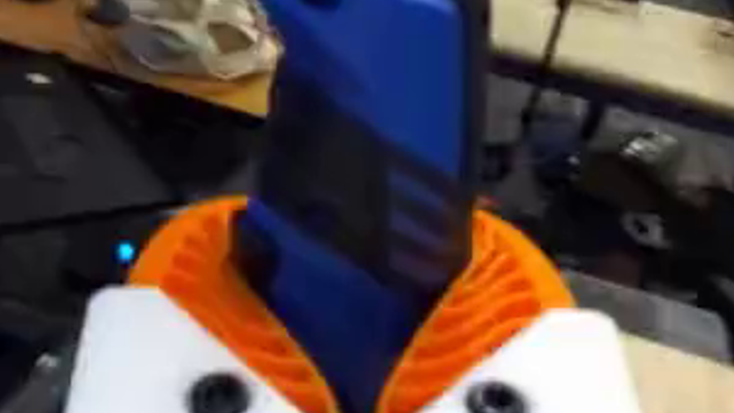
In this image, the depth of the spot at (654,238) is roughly 2.25 m.
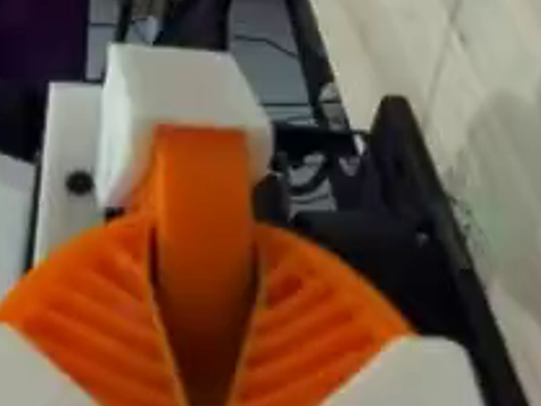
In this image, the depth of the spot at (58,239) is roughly 0.27 m.
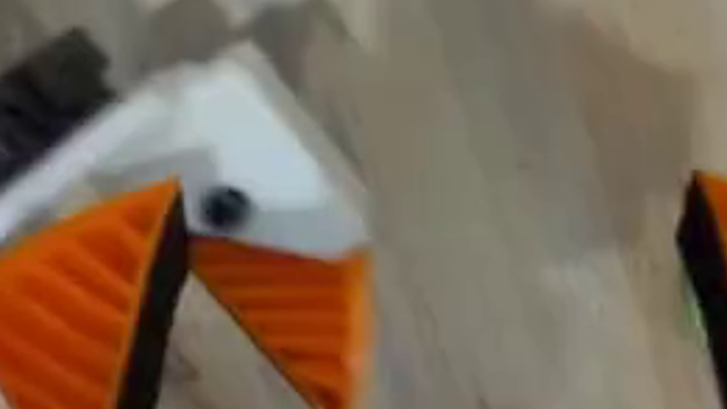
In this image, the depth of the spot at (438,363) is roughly 0.44 m.
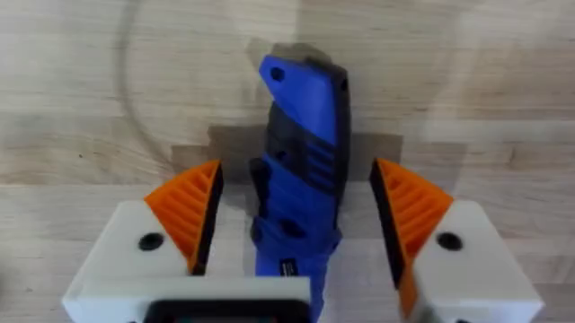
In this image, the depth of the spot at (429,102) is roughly 0.20 m.
